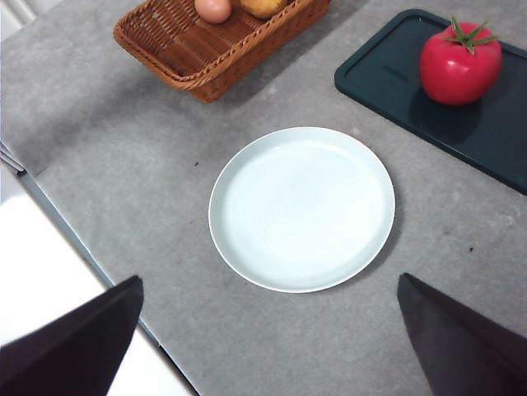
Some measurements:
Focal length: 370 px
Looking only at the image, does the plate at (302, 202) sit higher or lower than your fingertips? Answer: higher
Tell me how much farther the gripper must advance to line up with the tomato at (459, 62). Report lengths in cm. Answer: 27 cm
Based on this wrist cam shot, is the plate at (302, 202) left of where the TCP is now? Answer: no
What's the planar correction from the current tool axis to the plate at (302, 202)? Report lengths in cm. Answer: right: 3 cm, down: 7 cm
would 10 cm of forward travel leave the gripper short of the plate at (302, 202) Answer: yes
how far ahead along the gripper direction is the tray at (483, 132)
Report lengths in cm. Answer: 28 cm
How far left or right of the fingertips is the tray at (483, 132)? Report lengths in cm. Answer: right: 22 cm
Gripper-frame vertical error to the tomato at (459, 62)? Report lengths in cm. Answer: up: 6 cm
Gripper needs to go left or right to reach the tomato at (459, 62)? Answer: right
